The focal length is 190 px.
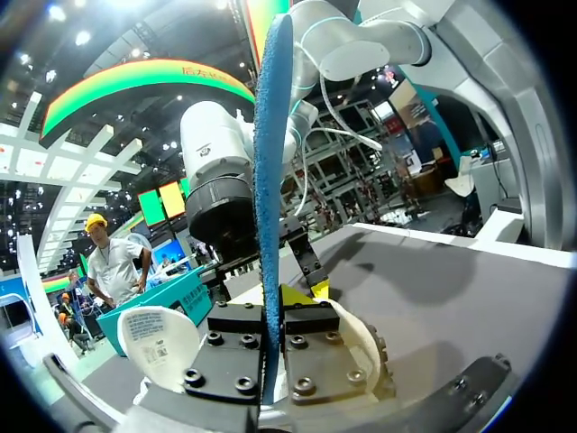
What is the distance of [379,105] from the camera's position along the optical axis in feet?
14.185

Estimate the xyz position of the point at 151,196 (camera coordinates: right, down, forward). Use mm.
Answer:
(-4894, -738, 5906)

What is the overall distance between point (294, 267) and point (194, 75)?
4.687 m

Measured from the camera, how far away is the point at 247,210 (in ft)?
0.547

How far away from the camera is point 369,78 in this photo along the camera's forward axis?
4315 mm

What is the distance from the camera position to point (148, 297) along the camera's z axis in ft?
1.908

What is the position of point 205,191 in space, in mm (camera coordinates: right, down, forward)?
(-64, -20, 150)

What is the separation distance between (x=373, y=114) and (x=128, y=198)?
8.125 m

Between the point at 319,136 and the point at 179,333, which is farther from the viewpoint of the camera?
the point at 319,136

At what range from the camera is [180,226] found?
6.486 metres

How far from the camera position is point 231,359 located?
5.4 centimetres

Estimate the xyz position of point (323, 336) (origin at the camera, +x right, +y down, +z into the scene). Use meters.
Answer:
(0.017, 0.051, 0.068)

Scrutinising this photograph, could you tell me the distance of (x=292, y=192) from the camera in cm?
249.2

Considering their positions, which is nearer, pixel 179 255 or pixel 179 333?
pixel 179 333

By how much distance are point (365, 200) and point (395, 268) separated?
2225mm

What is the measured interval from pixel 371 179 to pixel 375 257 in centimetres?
220.3

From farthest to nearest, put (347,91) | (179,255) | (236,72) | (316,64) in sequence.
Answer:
(179,255) > (347,91) > (236,72) > (316,64)

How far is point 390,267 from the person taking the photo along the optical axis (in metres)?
0.319

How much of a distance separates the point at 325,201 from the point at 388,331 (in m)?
2.119

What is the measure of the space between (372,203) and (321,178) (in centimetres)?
77.0

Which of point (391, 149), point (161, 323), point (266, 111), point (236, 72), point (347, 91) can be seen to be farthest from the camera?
point (347, 91)

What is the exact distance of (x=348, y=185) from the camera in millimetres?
2242

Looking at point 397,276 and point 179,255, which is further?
point 179,255
